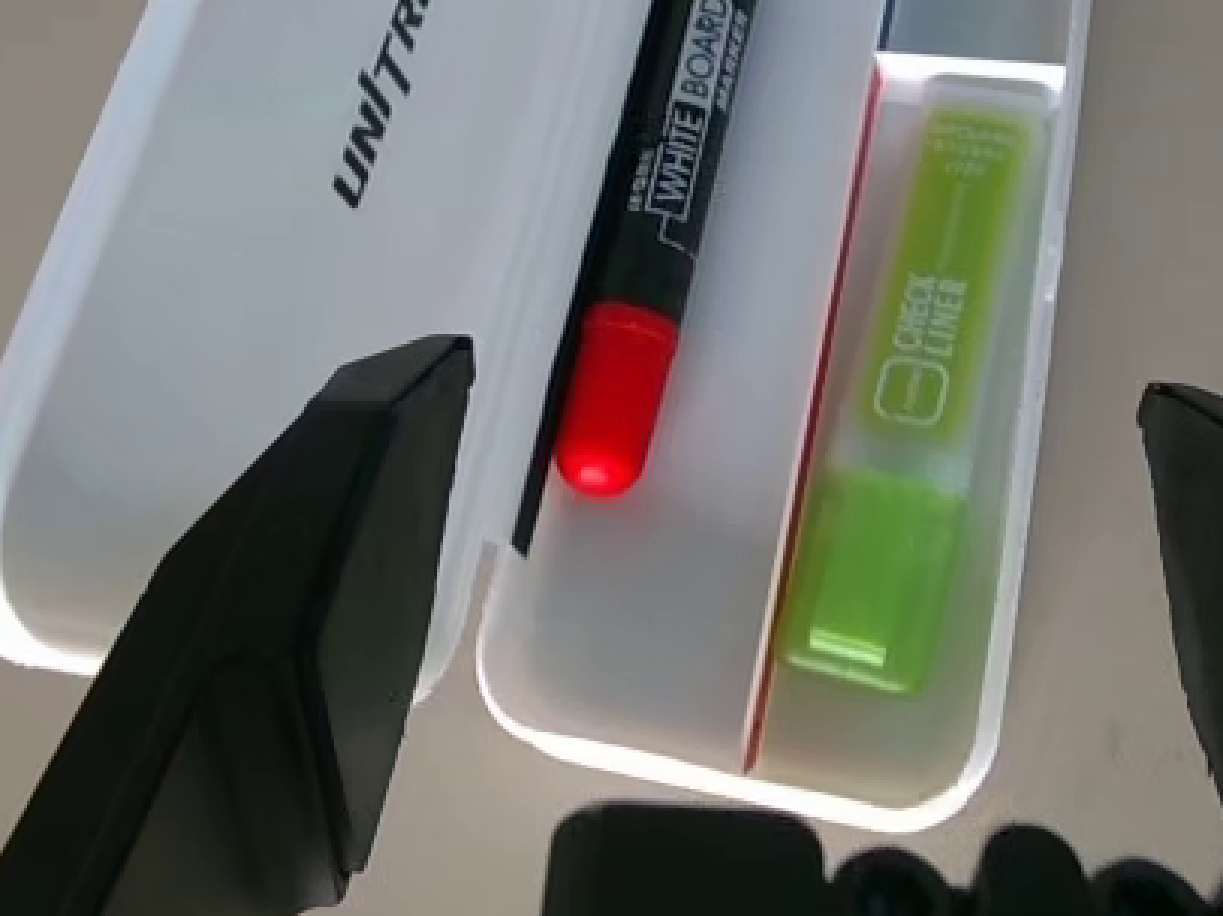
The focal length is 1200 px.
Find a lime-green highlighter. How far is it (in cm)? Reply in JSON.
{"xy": [869, 586], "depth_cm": 19.7}
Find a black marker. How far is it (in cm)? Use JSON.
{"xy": [682, 88], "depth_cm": 23.3}
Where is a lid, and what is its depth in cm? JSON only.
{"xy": [347, 155], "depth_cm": 18.7}
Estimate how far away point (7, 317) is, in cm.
26.4
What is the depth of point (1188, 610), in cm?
10.7
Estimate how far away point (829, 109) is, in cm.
23.9
